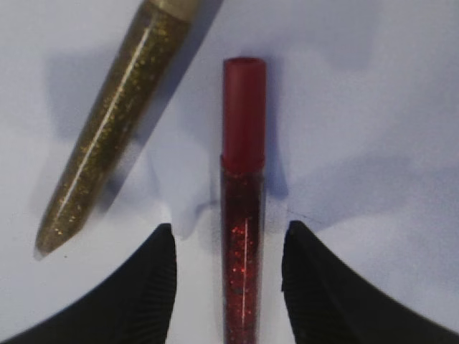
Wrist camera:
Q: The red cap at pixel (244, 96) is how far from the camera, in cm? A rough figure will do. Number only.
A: 10
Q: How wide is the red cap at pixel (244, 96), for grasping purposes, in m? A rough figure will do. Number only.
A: 0.01
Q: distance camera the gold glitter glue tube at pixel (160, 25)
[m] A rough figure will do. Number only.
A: 0.09
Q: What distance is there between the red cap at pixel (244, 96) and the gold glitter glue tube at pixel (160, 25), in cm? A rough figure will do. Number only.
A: 3
